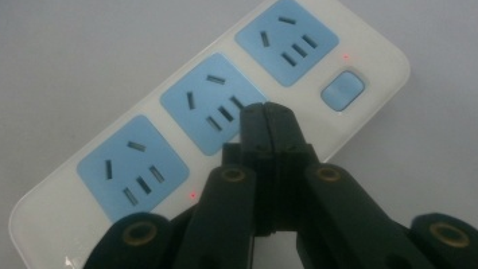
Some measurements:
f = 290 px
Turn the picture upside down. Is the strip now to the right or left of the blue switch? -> right
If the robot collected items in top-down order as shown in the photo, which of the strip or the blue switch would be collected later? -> the strip
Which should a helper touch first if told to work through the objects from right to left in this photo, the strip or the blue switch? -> the blue switch
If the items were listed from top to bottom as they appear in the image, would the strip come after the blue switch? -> yes
